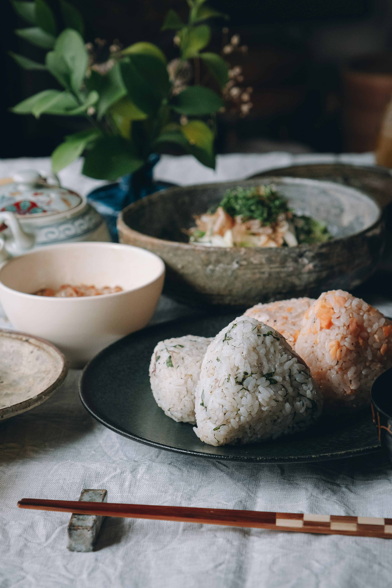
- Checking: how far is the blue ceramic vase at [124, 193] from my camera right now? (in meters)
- About 0.910m from the camera.
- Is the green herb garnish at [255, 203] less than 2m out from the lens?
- yes
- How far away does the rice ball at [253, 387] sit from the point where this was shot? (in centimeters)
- It's about 56.1cm away.
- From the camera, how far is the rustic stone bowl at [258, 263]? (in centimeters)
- It's roughly 71.4cm from the lens.
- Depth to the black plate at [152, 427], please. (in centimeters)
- Close to 59.7cm.
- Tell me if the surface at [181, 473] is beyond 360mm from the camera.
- yes
